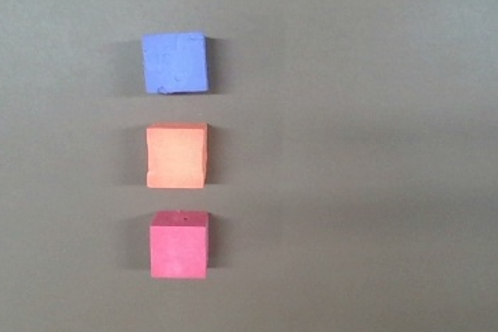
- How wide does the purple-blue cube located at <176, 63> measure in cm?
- 6.5cm
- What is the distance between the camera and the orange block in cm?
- 56.0cm
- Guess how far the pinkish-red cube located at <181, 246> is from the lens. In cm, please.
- 57.2cm
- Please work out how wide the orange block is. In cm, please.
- 6.3cm
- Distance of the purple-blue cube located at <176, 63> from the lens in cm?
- 53.6cm
